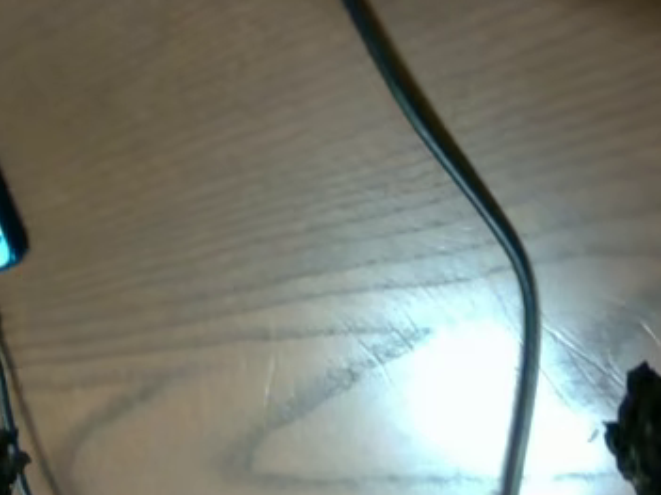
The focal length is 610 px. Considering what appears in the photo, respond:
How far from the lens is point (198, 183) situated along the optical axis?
213mm

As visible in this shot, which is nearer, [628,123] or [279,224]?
[628,123]

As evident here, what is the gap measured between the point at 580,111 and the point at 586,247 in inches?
1.61

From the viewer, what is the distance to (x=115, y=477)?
0.27 metres

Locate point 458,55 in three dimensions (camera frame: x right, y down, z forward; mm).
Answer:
(37, -56, 180)

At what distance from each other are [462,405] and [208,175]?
11.9 centimetres

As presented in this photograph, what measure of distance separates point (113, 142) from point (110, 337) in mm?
82

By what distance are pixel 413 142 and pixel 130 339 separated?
0.453 ft

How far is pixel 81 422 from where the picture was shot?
26.6 centimetres

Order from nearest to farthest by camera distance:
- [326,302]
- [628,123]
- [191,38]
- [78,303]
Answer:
[628,123] < [191,38] < [326,302] < [78,303]

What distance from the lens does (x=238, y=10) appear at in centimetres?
19.0

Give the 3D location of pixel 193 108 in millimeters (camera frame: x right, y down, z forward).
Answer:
(-47, -48, 205)

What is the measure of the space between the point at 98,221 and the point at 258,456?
113 millimetres

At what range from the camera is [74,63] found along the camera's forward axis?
0.21 m

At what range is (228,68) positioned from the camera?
197 millimetres

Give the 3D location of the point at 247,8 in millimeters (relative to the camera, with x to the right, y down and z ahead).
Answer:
(-26, -76, 189)

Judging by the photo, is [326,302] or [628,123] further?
[326,302]

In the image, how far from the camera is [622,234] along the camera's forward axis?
18.6cm

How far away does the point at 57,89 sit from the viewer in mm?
214

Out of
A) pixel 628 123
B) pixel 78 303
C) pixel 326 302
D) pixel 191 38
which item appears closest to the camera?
pixel 628 123

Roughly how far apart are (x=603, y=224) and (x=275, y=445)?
14.5cm

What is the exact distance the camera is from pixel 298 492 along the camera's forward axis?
0.815ft
